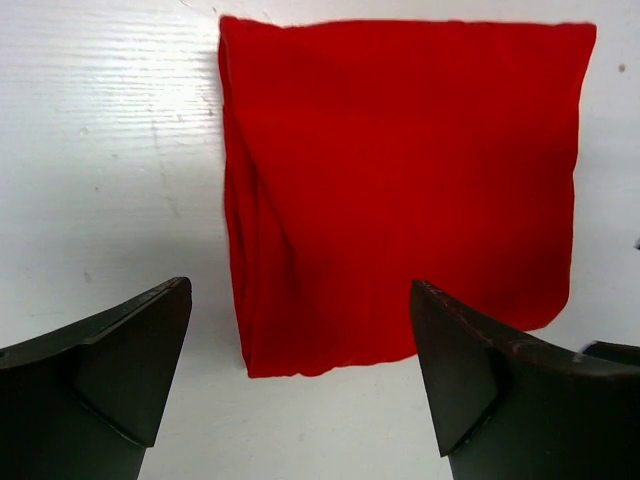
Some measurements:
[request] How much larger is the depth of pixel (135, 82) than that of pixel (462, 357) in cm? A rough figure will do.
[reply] Approximately 11 centimeters
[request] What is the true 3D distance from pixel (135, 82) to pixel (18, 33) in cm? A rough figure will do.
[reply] Approximately 5 centimeters
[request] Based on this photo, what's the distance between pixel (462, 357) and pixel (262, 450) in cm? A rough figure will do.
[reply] Approximately 24 centimeters
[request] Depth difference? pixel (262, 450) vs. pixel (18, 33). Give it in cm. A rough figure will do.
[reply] Approximately 10 centimeters
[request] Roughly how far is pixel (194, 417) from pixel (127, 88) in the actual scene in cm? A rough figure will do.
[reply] Approximately 21 centimeters
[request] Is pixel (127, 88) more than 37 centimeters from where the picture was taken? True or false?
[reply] False
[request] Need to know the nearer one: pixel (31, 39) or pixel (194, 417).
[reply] Pixel (31, 39)
